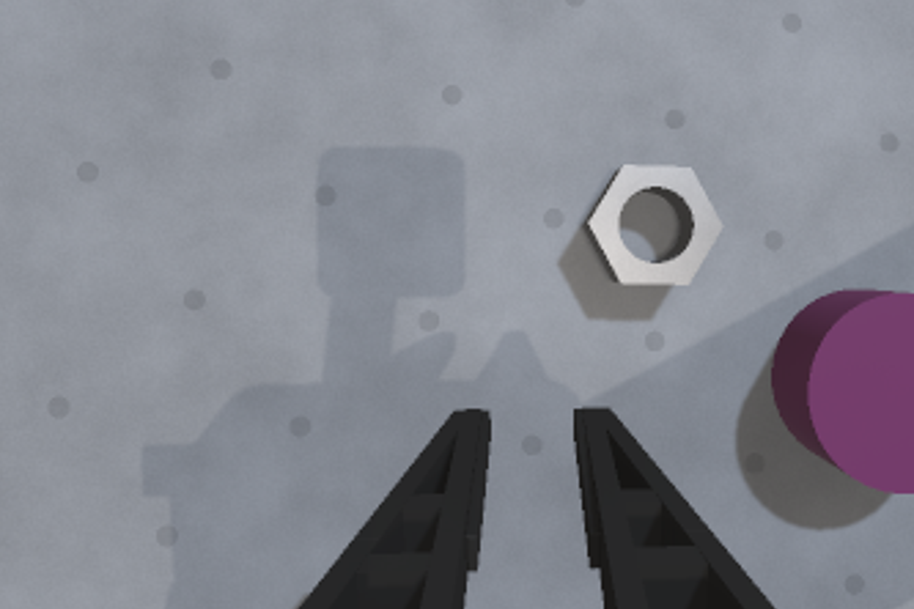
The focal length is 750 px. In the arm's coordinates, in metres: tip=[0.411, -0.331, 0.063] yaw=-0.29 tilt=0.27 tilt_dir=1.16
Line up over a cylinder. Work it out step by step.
Cylinder: at (887, 388)
Going straight down, the gripper lands at: (520, 346)
Error right in the picture ≈ 0.095 m
Error up in the picture ≈ -0.010 m
Picture right, in the arm's axes = (cos(yaw), sin(yaw)) = (cos(-0.29), sin(-0.29)) = (0.958, -0.286)
Picture up, in the arm's axes = (-sin(yaw), cos(yaw)) = (0.286, 0.958)
Move = error right × picture right + error up × picture up = 0.095 × (0.958, -0.286) + (-0.010) × (0.286, 0.958) = (0.088, -0.037) m
Target = tip + move = (0.411, -0.331) + (0.088, -0.037) = (0.499, -0.368) m
Length of the move = √(0.088² + (-0.037)²) = 0.095 m
Lined up to begin with (within 0.02 m)? 0.095 ≥ 0.02, so no
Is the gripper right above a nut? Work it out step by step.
Nut: at (684, 207)
Going straight down, the gripper lands at: (520, 346)
Error right in the picture ≈ 0.046 m
Error up in the picture ≈ 0.039 m
Picture right, in the arm's axes = (cos(yaw), sin(yaw)) = (cos(-0.29), sin(-0.29)) = (0.958, -0.286)
Picture up, in the arm's axes = (-sin(yaw), cos(yaw)) = (0.286, 0.958)
Move = error right × picture right + error up × picture up = 0.046 × (0.958, -0.286) + 0.039 × (0.286, 0.958) = (0.055, 0.024) m
Target = tip + move = (0.411, -0.331) + (0.055, 0.024) = (0.466, -0.307) m
Length of the move = √(0.055² + 0.024²) = 0.060 m
Lined up (within 0.02 m)? 0.060 ≥ 0.02, so no
